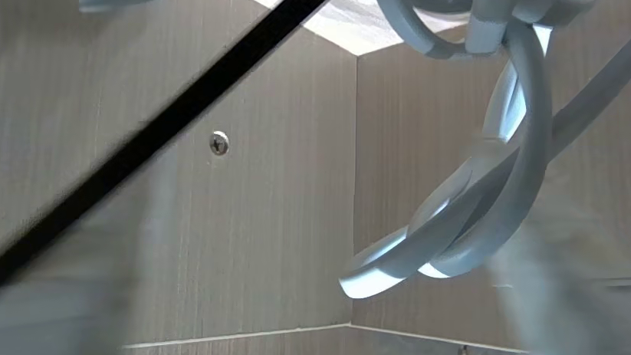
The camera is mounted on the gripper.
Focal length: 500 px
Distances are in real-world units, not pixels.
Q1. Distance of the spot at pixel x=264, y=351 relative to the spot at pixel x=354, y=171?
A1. roughly 84 mm

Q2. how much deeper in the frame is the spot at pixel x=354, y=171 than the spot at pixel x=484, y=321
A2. roughly 42 mm

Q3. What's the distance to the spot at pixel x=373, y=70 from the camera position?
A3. roughly 219 mm

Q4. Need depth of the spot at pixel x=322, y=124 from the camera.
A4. roughly 204 mm

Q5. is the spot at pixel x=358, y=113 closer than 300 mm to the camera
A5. yes

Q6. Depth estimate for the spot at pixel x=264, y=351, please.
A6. roughly 195 mm

